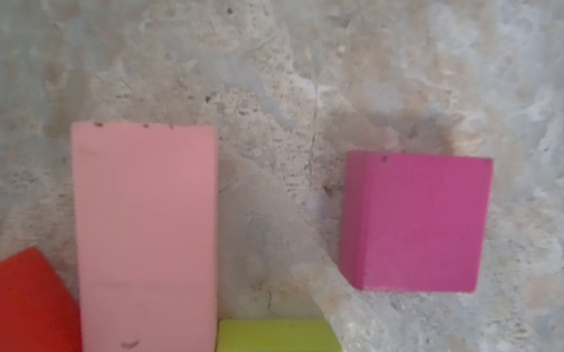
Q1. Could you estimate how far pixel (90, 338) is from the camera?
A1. About 7.2 centimeters from the camera.

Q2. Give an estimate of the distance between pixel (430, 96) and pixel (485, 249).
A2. approx 4.2 centimeters

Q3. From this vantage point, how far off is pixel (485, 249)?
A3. It's about 9.9 centimeters away.

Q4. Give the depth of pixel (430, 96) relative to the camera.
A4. Its depth is about 9.2 centimeters.

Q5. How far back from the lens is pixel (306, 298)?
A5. 9.2 centimeters, roughly.

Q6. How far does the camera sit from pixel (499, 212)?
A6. Roughly 9.8 centimeters from the viewpoint.

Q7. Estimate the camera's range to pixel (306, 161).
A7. 8.9 centimeters, roughly.

